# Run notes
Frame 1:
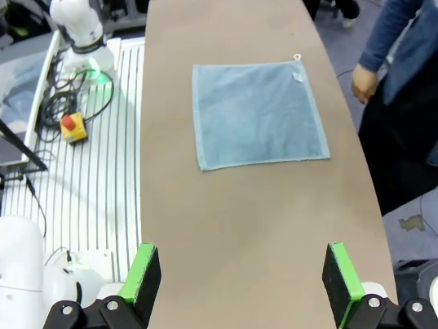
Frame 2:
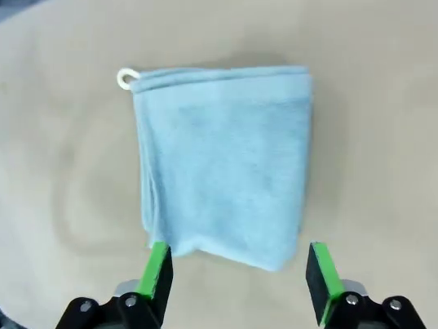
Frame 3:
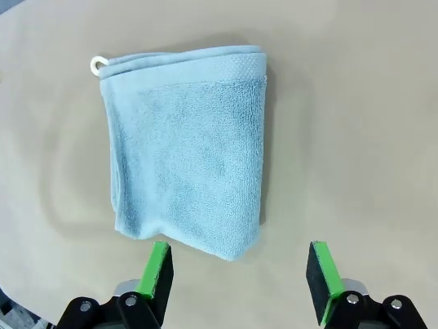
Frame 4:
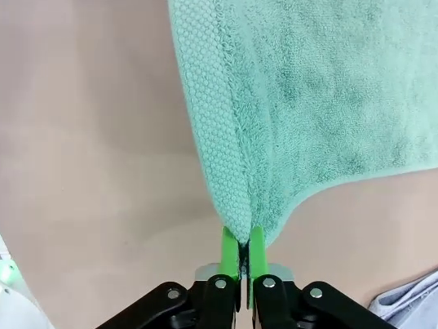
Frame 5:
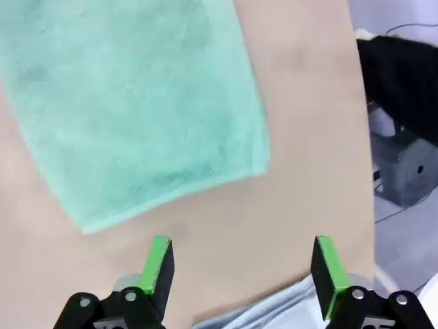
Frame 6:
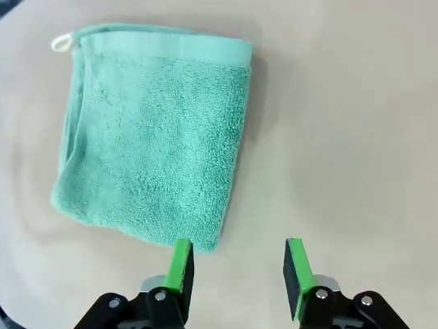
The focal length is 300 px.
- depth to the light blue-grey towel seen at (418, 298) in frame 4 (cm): 29.1
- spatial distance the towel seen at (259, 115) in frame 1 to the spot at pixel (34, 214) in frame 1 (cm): 74.8
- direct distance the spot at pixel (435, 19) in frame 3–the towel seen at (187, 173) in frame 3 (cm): 27.1
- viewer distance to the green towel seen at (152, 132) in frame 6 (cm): 23.7
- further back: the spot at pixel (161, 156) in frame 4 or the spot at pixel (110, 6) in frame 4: spot at pixel (161, 156) in frame 4
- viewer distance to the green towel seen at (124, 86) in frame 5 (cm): 19.8
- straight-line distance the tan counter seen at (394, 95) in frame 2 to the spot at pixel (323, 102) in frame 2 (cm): 6.8
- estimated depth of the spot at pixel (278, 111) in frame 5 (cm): 22.8
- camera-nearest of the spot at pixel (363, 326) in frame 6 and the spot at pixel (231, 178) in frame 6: spot at pixel (363, 326) in frame 6
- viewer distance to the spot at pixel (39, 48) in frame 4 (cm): 16.4
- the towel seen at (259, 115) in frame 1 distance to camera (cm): 78.9
